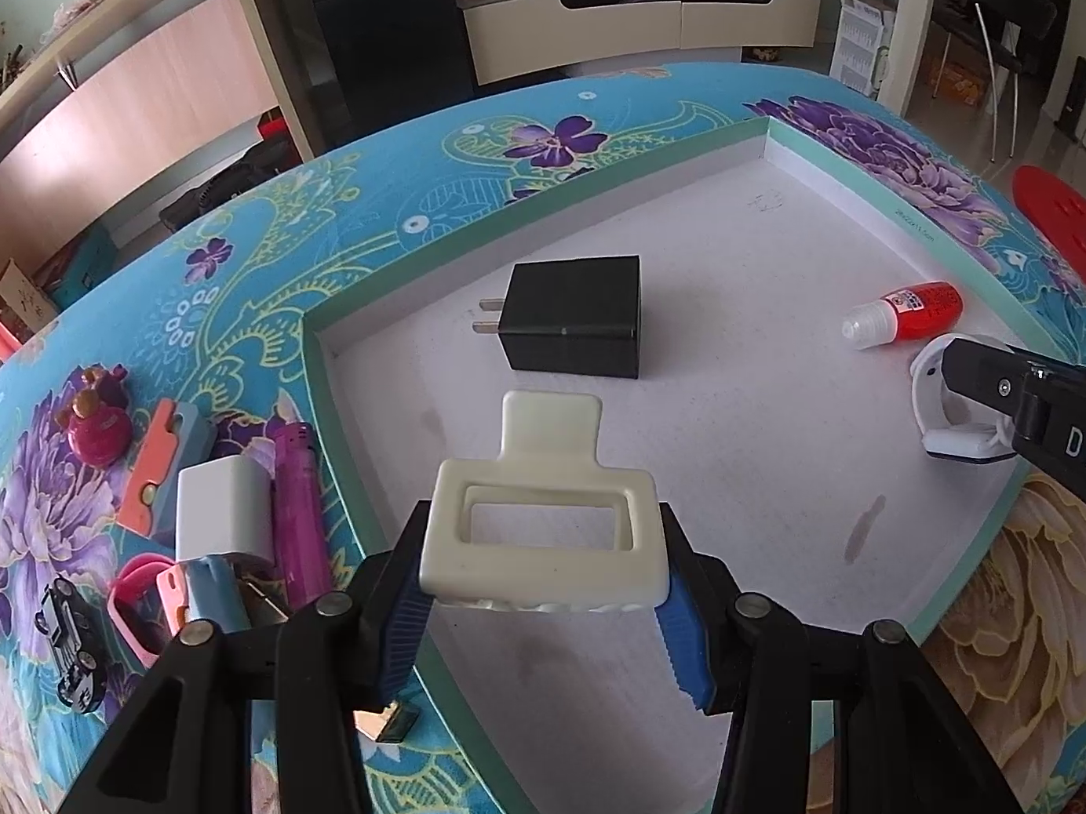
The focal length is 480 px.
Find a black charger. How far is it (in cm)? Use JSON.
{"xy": [577, 320], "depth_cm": 16.9}
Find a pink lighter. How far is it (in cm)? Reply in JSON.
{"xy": [298, 508], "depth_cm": 17.0}
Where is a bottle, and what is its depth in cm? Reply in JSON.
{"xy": [910, 312], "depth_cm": 16.2}
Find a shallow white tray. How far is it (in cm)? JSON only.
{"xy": [341, 383], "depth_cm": 20.1}
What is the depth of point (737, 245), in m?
0.22
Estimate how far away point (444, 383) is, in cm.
19.6
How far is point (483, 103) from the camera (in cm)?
33.0
